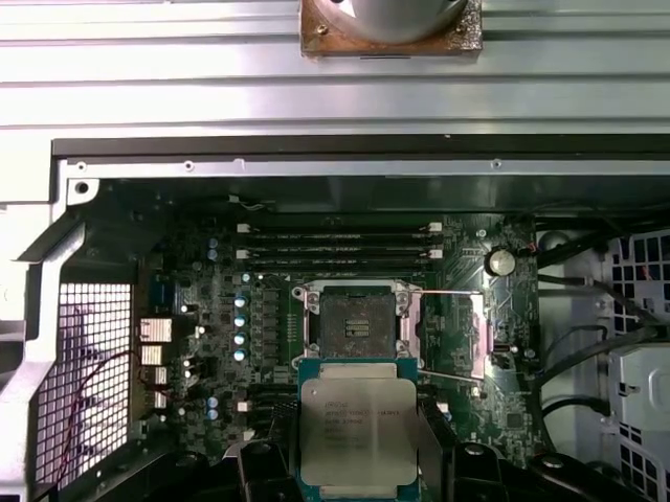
Q: What's the distance from my viewpoint to pixel [418, 454]?
A: Somewhere near 0.149 m.
Q: What's the distance from my viewpoint to pixel [470, 215]?
A: Somewhere near 0.332 m.
Q: What's the distance from my viewpoint to pixel [195, 252]?
A: Somewhere near 0.334 m.
Q: What's the distance from my viewpoint to pixel [102, 332]?
A: Somewhere near 0.261 m.
Q: What's the distance from my viewpoint to pixel [248, 151]?
A: Somewhere near 0.186 m.
Q: What's the distance from my viewpoint to pixel [548, 485]?
A: Somewhere near 0.101 m.
Q: Please tell me the depth of pixel [416, 406] as seen from the camera.
A: Roughly 0.151 m.
Q: How distant is pixel [248, 151] from pixel [102, 332]?
A: Looks like 0.163 m.
